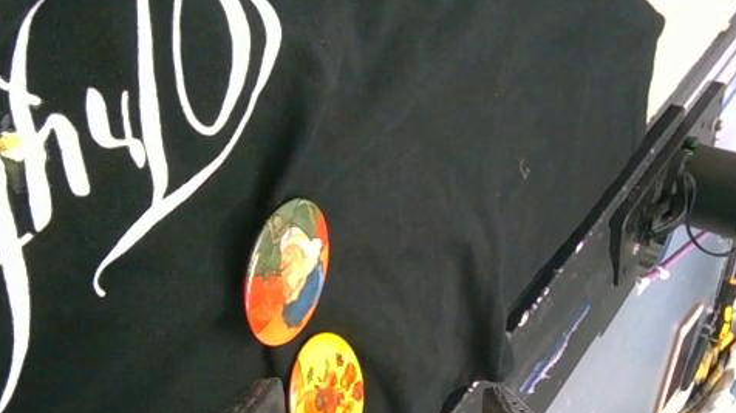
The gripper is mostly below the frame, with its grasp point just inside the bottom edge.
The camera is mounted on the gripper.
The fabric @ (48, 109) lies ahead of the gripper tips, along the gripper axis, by 3.0 cm.
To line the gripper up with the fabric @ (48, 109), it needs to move 6.4 cm left.
